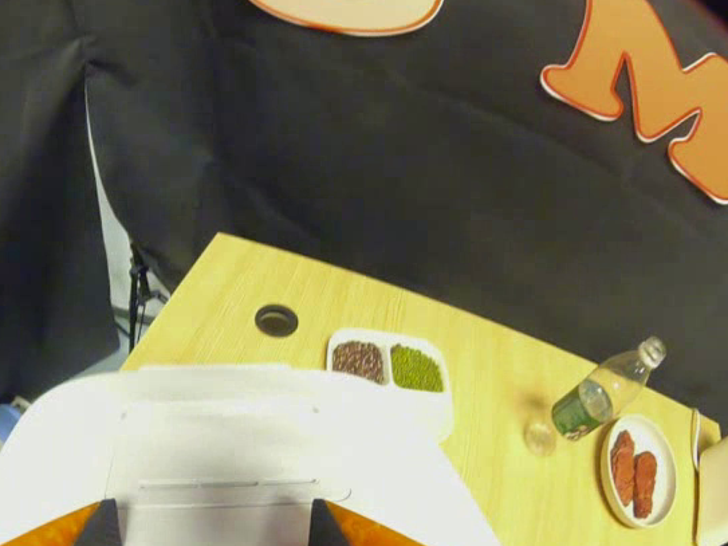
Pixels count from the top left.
Check which of point (275, 23) and point (73, 372) is farther from the camera.

Point (73, 372)

depth check: point (78, 352) vs point (90, 138), which is farther

Point (78, 352)

In this picture, how far from the camera is point (12, 330)? Roughly is fine.

0.65 meters

